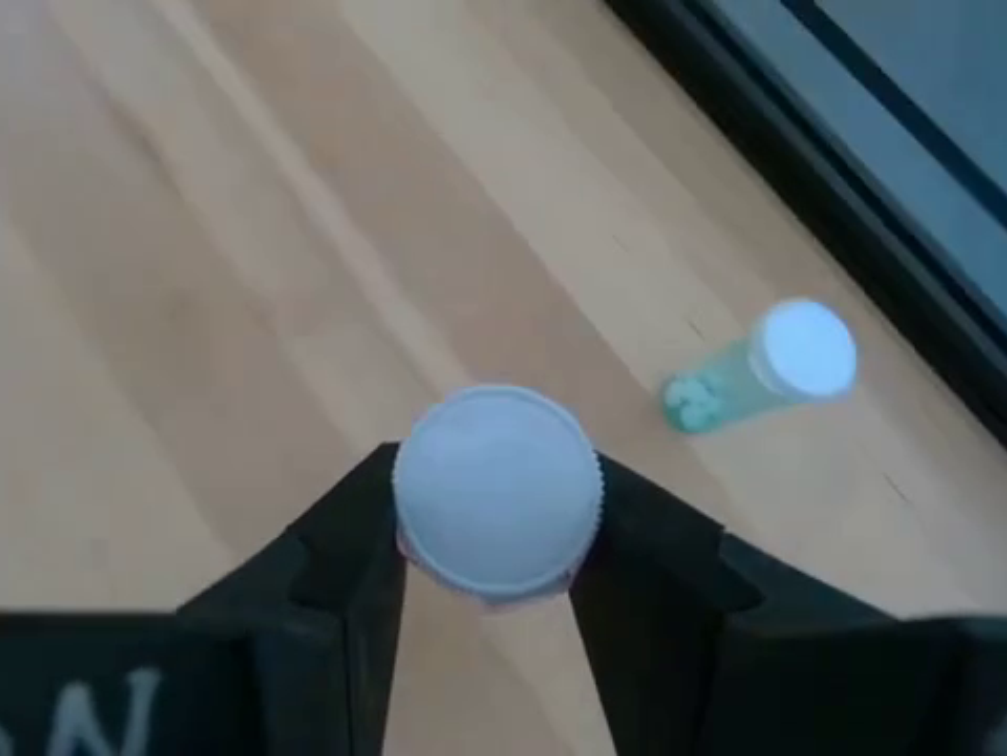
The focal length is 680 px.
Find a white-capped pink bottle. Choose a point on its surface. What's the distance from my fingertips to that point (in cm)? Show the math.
Where the fingertips would meet: pixel (477, 492), depth ≈ 10.9 cm
White-capped pink bottle: pixel (498, 500), depth ≈ 8.4 cm
Ahead = object depth − fingertip depth = 8.4 − 10.9 = -2.5 cm
Right of the fingertips ≈ 0.0 cm
Down from the fingertips ≈ -0.3 cm
Distance = √(ahead² + right² + down²) = √((-2.5)² + 0.0² + (-0.3)²) = 2.5 cm
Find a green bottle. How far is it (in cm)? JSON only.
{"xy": [764, 364], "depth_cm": 18.0}
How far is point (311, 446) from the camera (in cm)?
21.6
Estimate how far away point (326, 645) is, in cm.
5.8
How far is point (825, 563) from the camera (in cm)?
22.7
